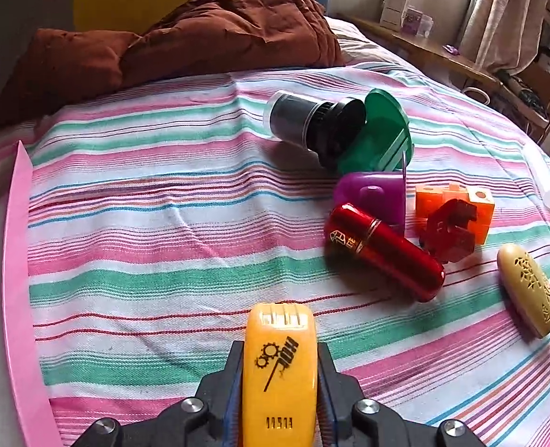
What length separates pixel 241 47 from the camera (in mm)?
307

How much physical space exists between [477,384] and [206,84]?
1.168 ft

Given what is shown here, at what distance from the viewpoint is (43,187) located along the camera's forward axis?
0.167m

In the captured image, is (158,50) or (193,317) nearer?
(193,317)

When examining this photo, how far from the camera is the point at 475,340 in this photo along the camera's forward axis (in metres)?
0.130

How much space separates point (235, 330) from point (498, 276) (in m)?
0.187

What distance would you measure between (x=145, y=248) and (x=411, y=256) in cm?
13.9

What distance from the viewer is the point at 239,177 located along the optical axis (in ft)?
0.628

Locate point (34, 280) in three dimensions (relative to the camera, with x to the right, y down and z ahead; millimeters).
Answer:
(-135, 25, 119)

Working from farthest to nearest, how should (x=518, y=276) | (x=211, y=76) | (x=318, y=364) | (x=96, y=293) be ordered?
(x=211, y=76) > (x=518, y=276) > (x=96, y=293) > (x=318, y=364)

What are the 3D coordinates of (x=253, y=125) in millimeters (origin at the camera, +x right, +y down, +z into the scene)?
(-18, -82, 234)

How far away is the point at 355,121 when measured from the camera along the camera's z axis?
0.192m

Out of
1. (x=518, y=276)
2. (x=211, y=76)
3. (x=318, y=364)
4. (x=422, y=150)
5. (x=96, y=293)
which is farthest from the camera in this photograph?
(x=211, y=76)

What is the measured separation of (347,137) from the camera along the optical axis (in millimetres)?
194

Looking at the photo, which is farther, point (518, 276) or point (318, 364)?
point (518, 276)

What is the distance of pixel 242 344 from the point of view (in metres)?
0.106

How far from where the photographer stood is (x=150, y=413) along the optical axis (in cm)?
9.0

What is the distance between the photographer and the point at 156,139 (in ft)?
0.706

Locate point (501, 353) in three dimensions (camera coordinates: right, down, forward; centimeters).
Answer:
(13.9, 7.2, 12.4)

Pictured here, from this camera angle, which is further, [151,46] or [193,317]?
[151,46]

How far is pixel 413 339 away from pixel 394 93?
1.134 feet

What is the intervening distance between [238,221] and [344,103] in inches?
4.20

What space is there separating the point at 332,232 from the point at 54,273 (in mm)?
154
